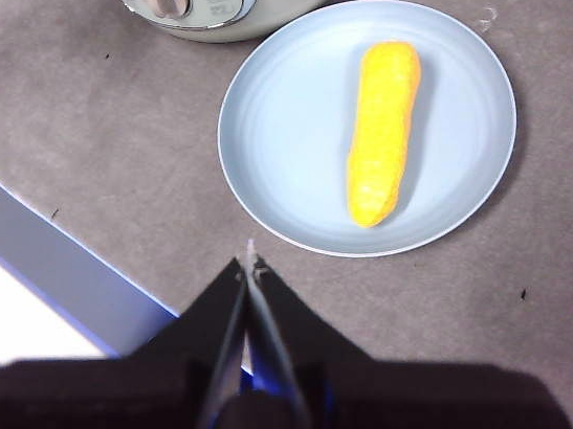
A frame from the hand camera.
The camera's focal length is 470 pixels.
Q: Of the left or right border of the picture, which does the corn sit nearer to?
a: left b: right
A: b
Q: After mirroring the image top-to-bottom, is the corn on the left or right side?
a: right b: left
A: a
